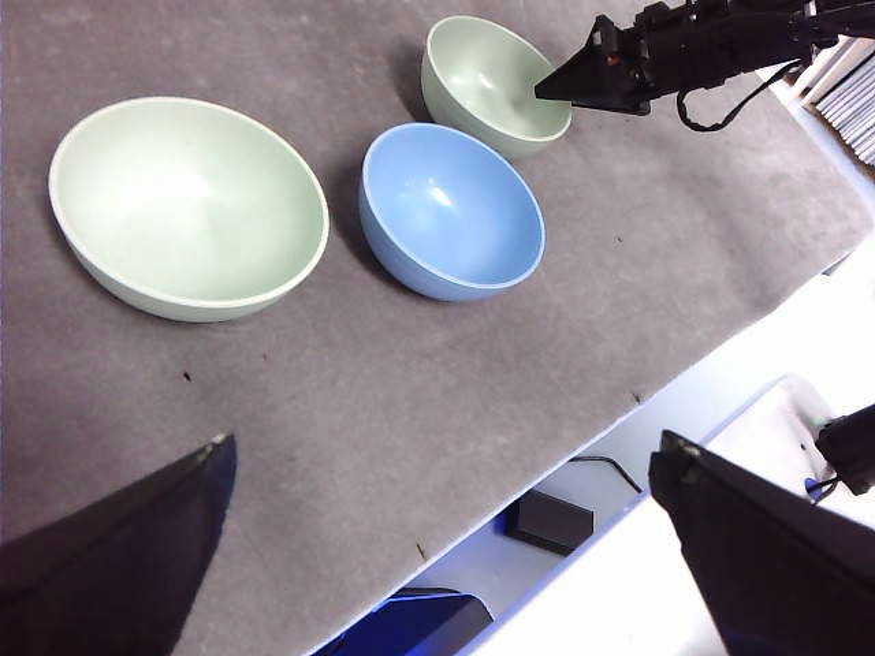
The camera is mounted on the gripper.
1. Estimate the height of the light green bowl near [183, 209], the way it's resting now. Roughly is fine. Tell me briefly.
It's 0.06 m tall.
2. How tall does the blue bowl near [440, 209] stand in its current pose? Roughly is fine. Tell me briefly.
I'd say 0.06 m.
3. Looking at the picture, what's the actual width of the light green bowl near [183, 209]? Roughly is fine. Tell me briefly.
That'd be about 0.14 m.
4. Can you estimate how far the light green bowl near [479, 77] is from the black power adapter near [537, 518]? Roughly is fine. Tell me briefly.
About 0.96 m apart.
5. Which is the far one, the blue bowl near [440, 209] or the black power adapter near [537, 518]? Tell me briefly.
The black power adapter is farther.
